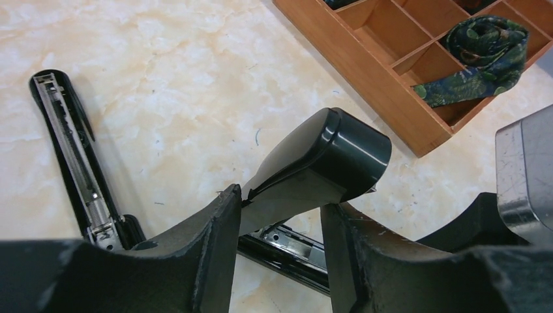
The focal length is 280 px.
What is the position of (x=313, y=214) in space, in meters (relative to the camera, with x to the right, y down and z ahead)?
(0.028, 0.051, 0.248)

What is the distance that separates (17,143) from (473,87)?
0.417m

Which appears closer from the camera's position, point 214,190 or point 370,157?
point 370,157

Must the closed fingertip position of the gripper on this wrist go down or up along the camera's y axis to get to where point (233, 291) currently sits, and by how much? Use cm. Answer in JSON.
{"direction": "down", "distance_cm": 8.2}

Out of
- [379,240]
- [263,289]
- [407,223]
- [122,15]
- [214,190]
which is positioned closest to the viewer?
[379,240]

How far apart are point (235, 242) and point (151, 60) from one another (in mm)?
236

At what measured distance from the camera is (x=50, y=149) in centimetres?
22.5

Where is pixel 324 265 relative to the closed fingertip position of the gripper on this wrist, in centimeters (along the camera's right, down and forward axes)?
(3.3, 6.3, 6.3)

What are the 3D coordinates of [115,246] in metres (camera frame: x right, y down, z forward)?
(-0.107, 0.058, 0.181)

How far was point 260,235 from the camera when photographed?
211mm

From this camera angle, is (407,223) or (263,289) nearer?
(263,289)

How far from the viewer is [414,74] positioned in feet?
1.097

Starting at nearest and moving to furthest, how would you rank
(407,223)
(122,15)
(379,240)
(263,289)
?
(379,240), (263,289), (407,223), (122,15)

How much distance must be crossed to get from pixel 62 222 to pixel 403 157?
0.307 meters

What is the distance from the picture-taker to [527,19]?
1.193 feet

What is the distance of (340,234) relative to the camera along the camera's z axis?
9.7 centimetres

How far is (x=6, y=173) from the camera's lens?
212mm

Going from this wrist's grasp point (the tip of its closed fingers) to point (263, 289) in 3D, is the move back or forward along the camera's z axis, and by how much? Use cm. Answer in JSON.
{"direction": "forward", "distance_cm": 6.5}

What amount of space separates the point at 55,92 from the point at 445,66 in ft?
1.223

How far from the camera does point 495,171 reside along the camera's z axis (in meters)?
0.311

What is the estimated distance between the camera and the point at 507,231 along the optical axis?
0.121m

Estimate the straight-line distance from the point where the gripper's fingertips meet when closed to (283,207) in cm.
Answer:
2.2

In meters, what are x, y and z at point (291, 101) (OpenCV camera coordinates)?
(0.011, -0.058, 0.295)

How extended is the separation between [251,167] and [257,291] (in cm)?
10.2

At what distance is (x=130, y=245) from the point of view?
18.7cm

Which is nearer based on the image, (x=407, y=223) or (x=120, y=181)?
(x=120, y=181)

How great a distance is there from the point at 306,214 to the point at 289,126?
89 millimetres
